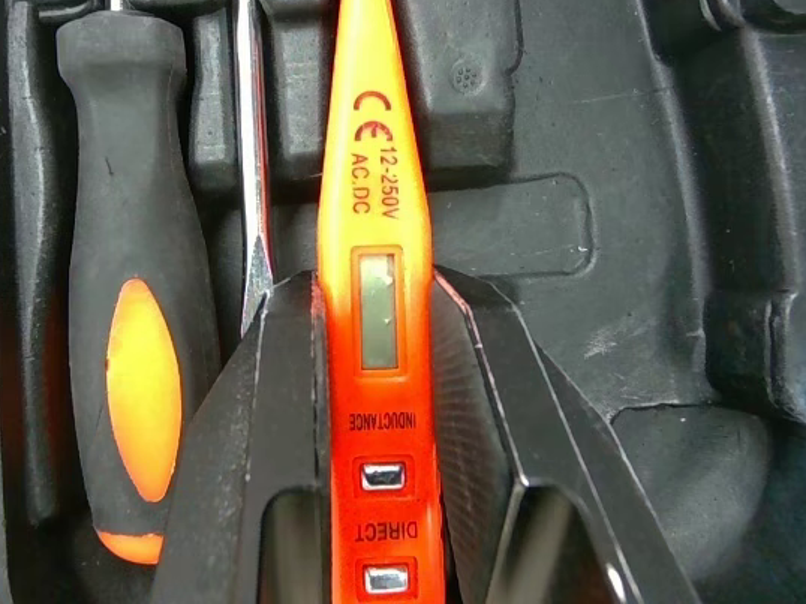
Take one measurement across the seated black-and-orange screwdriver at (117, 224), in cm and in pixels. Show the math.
Actual size ≈ 1.9 cm
Edge pixels: (75, 228), (196, 217)
Size in the image = √((196 - 75)² + (228 - 217)²) = 121 px
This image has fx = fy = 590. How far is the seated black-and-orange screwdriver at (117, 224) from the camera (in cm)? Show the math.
Distance = focal length × actual size / size in the image = 590 × 1.9 / 121 = 9.3 cm
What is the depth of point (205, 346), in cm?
9.6
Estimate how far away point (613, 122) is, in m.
0.107
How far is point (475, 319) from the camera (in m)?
0.076
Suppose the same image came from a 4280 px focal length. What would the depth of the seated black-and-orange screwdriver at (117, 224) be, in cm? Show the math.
Distance = focal length × actual size / size in the image = 4280 × 1.9 / 121 = 67.2 cm
